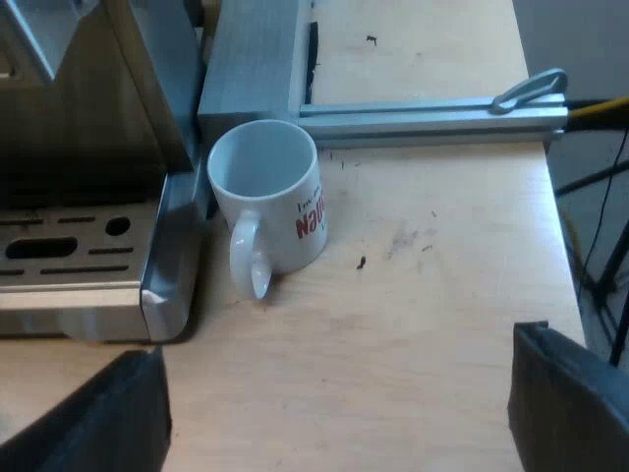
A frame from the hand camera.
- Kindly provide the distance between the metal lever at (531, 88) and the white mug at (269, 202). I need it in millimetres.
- About 273 millimetres
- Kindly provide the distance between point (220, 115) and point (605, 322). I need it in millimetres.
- About 1083 millimetres
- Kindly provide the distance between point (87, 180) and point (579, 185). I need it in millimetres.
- About 1114 millimetres
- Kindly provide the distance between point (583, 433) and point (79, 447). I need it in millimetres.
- About 68 millimetres
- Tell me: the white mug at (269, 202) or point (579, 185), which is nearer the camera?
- The white mug at (269, 202)
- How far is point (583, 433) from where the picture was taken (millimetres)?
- About 85 millimetres
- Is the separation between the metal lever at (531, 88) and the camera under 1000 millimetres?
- Yep
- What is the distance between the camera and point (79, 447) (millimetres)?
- About 76 millimetres
